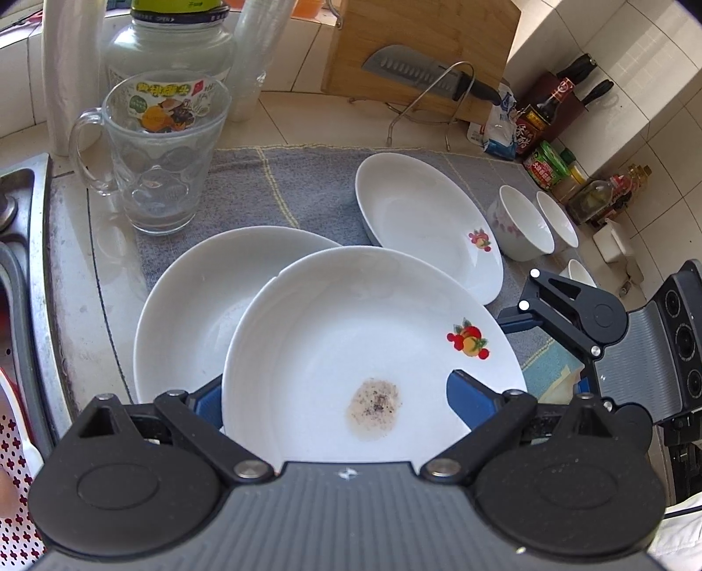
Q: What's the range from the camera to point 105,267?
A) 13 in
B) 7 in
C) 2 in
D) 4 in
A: B) 7 in
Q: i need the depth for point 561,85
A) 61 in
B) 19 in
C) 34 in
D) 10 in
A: B) 19 in
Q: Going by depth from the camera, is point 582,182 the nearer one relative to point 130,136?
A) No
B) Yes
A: A) No
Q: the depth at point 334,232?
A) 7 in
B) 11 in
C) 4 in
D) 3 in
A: B) 11 in
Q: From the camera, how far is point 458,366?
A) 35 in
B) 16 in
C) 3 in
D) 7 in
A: D) 7 in
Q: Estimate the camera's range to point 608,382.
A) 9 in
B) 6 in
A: B) 6 in
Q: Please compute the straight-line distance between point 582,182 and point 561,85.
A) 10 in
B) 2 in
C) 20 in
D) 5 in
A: A) 10 in
